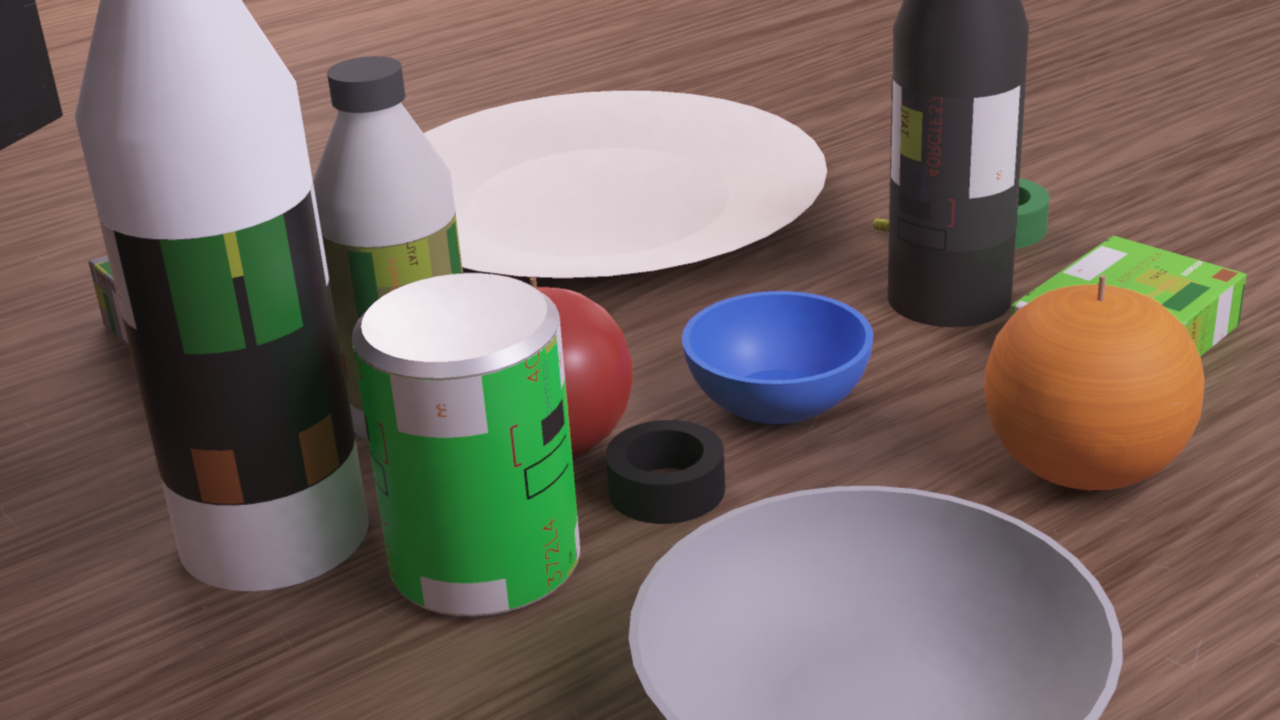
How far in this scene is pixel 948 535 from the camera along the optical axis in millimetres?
596

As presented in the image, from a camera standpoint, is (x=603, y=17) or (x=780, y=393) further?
(x=603, y=17)

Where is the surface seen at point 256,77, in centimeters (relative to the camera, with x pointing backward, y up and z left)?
(-55.9, 9.5, 12.9)

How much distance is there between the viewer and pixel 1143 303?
25.23 inches

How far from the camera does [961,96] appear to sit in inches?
28.74

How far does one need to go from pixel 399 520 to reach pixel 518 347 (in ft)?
0.274

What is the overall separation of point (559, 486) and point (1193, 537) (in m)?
0.244

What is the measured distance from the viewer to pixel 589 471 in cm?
69.7

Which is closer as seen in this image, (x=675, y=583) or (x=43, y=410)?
(x=675, y=583)

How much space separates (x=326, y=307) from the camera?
0.614 metres

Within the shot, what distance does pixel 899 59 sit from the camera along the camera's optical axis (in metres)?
0.743

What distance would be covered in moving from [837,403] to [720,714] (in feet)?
0.648

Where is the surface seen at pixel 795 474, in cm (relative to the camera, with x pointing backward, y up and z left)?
(-68.7, -4.7, -6.4)

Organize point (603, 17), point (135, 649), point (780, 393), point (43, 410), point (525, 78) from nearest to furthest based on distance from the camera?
point (135, 649) → point (780, 393) → point (43, 410) → point (525, 78) → point (603, 17)

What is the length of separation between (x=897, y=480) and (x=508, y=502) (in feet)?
0.579

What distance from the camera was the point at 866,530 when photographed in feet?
1.982

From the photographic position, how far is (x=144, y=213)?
561mm

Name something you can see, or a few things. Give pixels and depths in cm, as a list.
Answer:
- plate [621,181]: 94.9 cm
- bowl [777,352]: 75.7 cm
